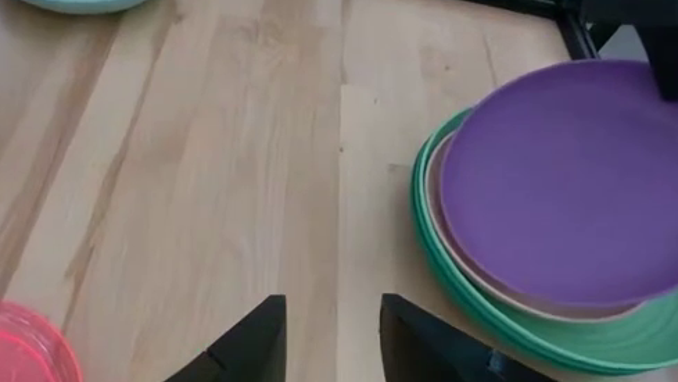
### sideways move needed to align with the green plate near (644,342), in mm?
About 237 mm to the right, I think.

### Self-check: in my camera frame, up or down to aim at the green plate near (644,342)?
Down.

